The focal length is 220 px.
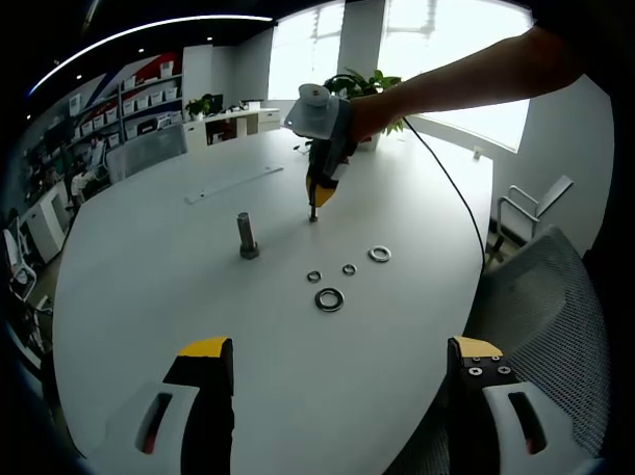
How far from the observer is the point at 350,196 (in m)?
0.49

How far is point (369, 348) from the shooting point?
0.676 ft

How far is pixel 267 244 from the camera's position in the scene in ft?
1.12

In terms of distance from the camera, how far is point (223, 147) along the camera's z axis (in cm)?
89.8

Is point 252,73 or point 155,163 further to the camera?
point 252,73

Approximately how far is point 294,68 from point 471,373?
12.617 ft

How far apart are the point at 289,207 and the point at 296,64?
3.48 metres

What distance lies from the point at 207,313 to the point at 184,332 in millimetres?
39

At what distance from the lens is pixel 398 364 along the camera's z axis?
0.19m

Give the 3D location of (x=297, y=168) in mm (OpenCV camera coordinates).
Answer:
(-62, -205, 633)

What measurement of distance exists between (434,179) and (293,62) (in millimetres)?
3383

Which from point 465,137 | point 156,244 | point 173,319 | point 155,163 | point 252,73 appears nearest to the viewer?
point 173,319

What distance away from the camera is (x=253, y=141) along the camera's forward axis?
952 mm

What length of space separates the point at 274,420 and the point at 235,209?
15.09 inches

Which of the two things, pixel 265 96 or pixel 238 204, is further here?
pixel 265 96

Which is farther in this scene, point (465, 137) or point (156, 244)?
point (465, 137)

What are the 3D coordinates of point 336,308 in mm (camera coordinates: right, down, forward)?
(22, 83, 248)

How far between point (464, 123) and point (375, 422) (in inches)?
100.67

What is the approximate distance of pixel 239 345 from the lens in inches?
8.01

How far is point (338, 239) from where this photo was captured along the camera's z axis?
358mm

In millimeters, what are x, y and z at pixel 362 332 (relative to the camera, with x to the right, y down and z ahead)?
(49, 104, 223)

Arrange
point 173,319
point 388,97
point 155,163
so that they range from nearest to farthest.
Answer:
point 173,319
point 388,97
point 155,163

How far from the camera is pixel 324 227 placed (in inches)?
15.16
